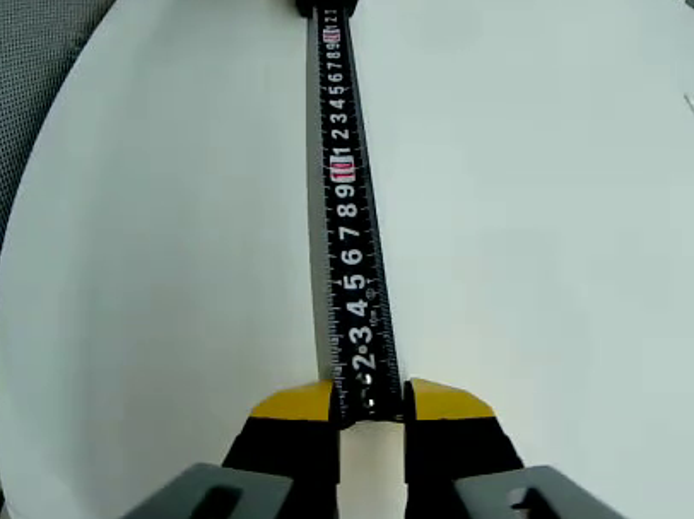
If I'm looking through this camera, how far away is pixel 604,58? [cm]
Approximately 22.6 centimeters.
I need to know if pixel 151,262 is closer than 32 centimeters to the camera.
Yes.
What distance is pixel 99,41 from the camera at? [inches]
Approximately 7.6 inches.
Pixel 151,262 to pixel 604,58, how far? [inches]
Approximately 14.7 inches.
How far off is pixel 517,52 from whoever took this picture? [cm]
Approximately 21.0 centimeters.
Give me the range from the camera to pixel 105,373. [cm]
Approximately 12.6 centimeters.
